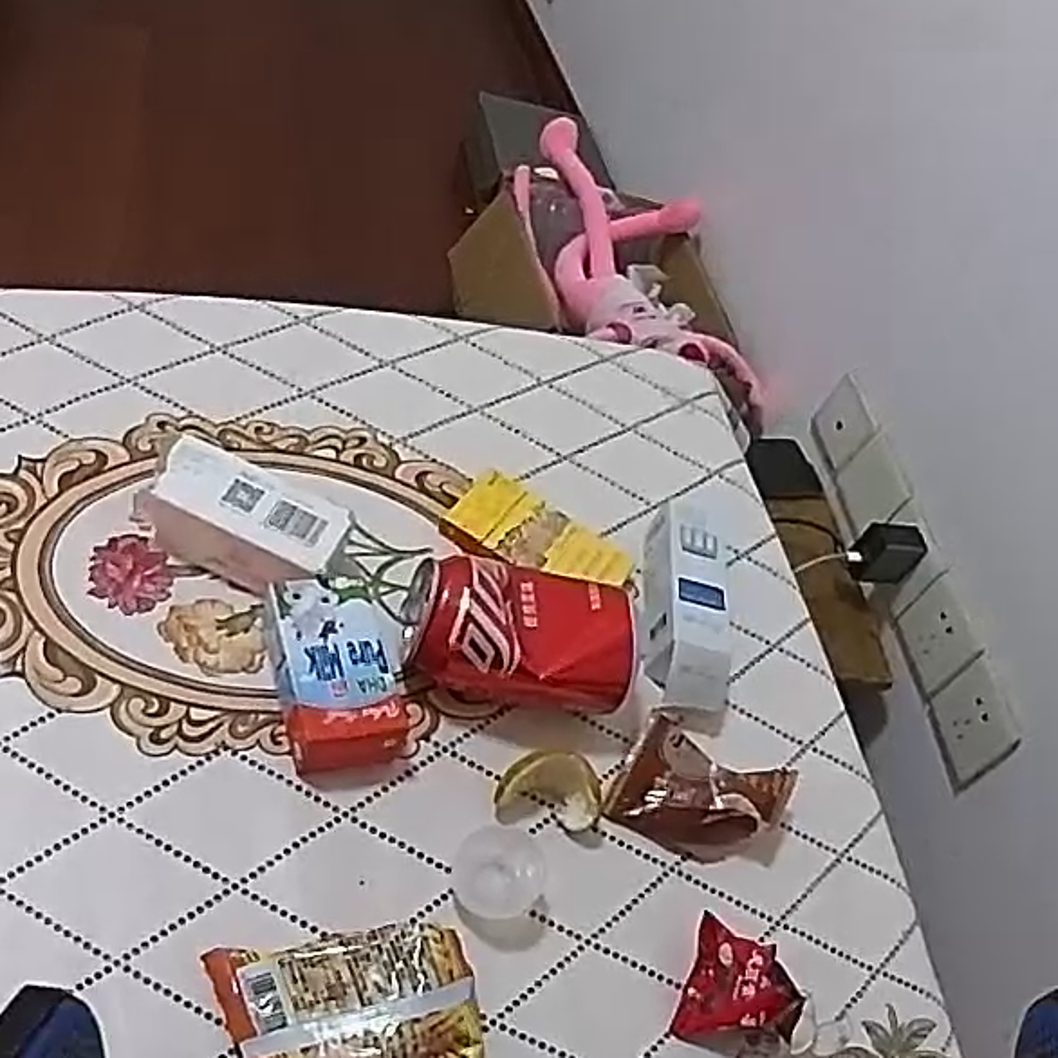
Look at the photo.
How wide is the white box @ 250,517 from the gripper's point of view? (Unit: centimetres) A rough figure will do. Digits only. 5
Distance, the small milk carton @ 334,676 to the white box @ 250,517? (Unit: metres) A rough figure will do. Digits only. 0.09
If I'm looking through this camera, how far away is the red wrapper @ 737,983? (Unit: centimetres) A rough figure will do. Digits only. 46
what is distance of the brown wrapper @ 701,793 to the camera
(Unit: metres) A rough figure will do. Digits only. 0.52
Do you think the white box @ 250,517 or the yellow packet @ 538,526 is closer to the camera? white box
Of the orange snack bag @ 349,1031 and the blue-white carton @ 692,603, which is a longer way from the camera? blue-white carton
